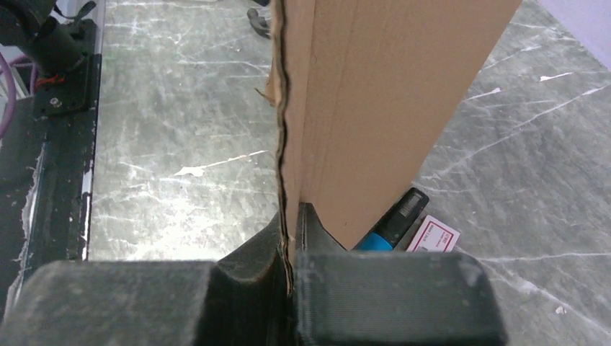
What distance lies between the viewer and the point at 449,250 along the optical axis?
0.31 metres

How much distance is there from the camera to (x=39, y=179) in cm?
38.3

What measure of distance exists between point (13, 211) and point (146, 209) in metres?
0.16

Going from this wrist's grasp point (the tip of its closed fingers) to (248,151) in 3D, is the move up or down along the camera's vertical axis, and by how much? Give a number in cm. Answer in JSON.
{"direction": "up", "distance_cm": 4.4}

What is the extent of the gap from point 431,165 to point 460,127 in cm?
7.2

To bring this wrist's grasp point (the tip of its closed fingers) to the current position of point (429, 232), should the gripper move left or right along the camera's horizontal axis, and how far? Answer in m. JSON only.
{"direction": "right", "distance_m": 0.127}

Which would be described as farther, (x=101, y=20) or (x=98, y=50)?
(x=101, y=20)

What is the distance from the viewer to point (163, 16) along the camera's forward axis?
0.53 metres

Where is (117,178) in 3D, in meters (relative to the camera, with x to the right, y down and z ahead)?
(-0.239, 0.008, 0.384)

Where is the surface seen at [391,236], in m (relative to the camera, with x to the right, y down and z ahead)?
(0.082, 0.066, 0.320)

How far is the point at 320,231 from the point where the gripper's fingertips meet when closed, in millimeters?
47

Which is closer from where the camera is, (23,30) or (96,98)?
(23,30)

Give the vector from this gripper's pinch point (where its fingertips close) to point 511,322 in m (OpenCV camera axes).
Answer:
(0.195, 0.124, 0.143)

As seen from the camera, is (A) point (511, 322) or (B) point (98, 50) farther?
(B) point (98, 50)

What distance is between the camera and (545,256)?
319mm

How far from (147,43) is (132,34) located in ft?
0.13

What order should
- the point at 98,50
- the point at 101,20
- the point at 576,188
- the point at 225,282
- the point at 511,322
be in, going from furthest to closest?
the point at 101,20, the point at 98,50, the point at 576,188, the point at 511,322, the point at 225,282

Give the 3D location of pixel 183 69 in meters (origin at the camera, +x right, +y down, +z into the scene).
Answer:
(-0.192, -0.153, 0.468)

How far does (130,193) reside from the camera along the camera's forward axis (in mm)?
373

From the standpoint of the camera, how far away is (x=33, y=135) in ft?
1.36

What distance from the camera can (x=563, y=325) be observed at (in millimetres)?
289

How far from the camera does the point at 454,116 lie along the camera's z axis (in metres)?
0.41

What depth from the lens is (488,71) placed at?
0.44 m

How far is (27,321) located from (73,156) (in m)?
0.47

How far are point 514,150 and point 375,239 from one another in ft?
0.71

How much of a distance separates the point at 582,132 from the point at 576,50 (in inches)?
5.93

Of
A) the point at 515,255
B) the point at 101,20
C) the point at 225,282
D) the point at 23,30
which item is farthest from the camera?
the point at 101,20
